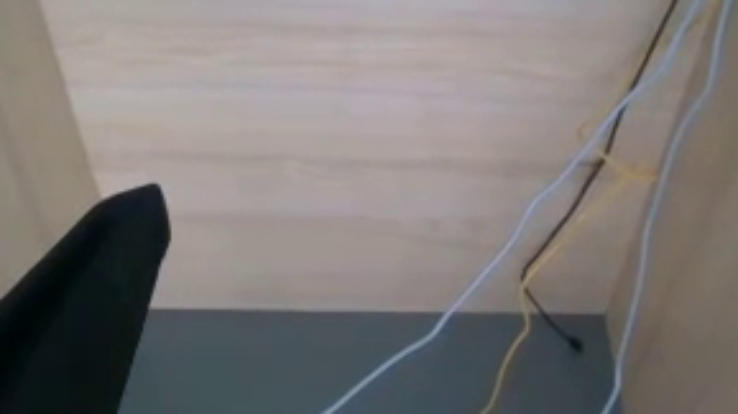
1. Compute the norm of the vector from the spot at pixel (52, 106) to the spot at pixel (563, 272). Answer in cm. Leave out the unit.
73.7
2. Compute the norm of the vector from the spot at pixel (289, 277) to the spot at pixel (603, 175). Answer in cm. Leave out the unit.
49.3
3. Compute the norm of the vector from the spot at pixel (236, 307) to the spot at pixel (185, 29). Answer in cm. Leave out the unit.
51.6
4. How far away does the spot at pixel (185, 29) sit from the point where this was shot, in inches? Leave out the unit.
39.9
